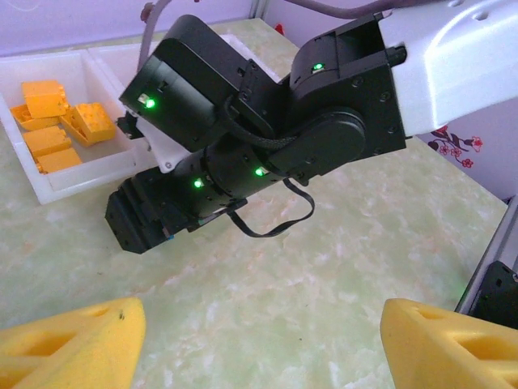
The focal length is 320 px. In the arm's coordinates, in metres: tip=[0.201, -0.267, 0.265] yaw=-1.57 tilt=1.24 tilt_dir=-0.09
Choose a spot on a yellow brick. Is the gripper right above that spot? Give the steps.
Yellow brick: pixel (45, 97)
Going straight down, the gripper lands: below the picture
Gap right in the picture ≈ -0.227 m
Gap up in the picture ≈ 0.294 m
Picture right, in the arm's axes = (cos(yaw), sin(yaw)) = (cos(-1.57), sin(-1.57)) = (0.001, -1.000)
Picture up, in the arm's axes = (-sin(yaw), cos(yaw)) = (1.000, 0.001)
Move = gap right × picture right + gap up × picture up = -0.227 × (0.001, -1.000) + 0.294 × (1.000, 0.001) = (0.294, 0.227) m
Target = tip + move = (0.201, -0.267) + (0.294, 0.227) = (0.495, -0.040) m
Length of the move = √(0.294² + 0.227²) = 0.371 m
Lined up (within 0.02 m)? 0.371 ≥ 0.02, so no
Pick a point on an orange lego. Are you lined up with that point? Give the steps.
Orange lego: pixel (20, 113)
Going straight down, the gripper lands: below the picture
Gap right in the picture ≈ -0.262 m
Gap up in the picture ≈ 0.292 m
Picture right, in the arm's axes = (cos(yaw), sin(yaw)) = (cos(-1.57), sin(-1.57)) = (0.001, -1.000)
Picture up, in the arm's axes = (-sin(yaw), cos(yaw)) = (1.000, 0.001)
Move = gap right × picture right + gap up × picture up = -0.262 × (0.001, -1.000) + 0.292 × (1.000, 0.001) = (0.292, 0.262) m
Target = tip + move = (0.201, -0.267) + (0.292, 0.262) = (0.493, -0.005) m
Length of the move = √(0.292² + 0.262²) = 0.392 m
Lined up (within 0.02 m)? 0.392 ≥ 0.02, so no
